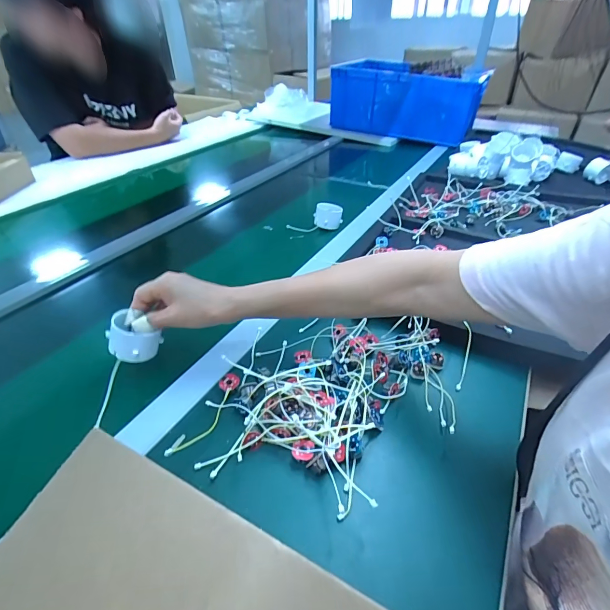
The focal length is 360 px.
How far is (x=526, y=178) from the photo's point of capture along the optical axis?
32.45 inches

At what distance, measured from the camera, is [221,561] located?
0.217 metres

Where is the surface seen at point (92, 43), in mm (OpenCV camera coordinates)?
(-600, -738, 1021)

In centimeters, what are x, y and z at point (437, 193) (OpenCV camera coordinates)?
(28.3, -23.8, 77.3)

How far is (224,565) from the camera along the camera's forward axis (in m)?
0.215

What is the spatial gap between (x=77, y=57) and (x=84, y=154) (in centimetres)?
26.9

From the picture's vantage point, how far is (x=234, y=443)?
340 mm

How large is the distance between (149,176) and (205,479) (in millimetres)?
1052

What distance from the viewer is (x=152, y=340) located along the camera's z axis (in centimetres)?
37.9

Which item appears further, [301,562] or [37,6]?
[37,6]

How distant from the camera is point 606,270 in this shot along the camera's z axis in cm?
21.5

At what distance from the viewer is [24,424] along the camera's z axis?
65.0 centimetres

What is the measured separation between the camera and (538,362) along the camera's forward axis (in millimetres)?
429

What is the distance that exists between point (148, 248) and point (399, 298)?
54.8cm

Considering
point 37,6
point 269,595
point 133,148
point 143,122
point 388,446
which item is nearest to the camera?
point 269,595

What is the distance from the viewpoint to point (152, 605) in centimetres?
20.1

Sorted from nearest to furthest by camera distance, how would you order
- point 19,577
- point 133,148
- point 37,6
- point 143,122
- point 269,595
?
1. point 269,595
2. point 19,577
3. point 37,6
4. point 133,148
5. point 143,122

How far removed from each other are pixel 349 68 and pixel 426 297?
116.5 centimetres

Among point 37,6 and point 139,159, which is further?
point 139,159

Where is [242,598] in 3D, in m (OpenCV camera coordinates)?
(-0.035, 0.166, 0.204)

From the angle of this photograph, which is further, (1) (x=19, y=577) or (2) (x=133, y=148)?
(2) (x=133, y=148)

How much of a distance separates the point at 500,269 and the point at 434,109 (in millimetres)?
1067

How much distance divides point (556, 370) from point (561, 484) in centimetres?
24.2
